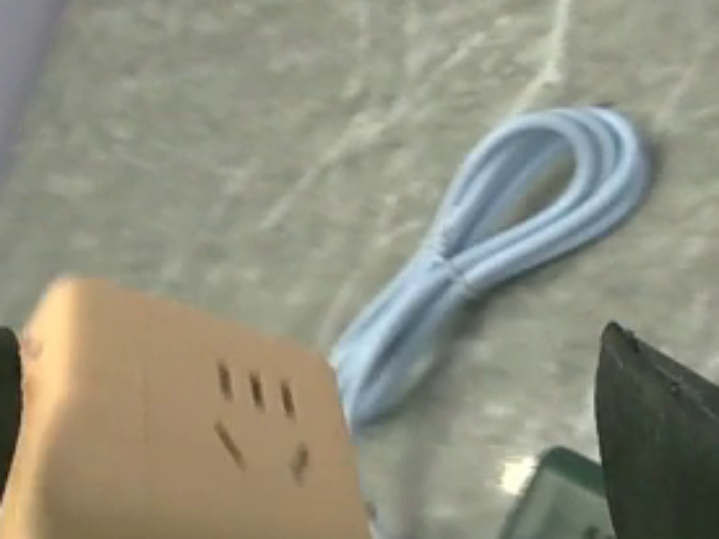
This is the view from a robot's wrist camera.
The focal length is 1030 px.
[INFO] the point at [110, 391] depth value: 0.159 meters.
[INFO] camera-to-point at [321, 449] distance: 0.177 meters.
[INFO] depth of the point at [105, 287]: 0.176 meters.
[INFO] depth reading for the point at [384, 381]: 0.434 meters.
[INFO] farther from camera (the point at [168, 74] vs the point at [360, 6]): The point at [168, 74].
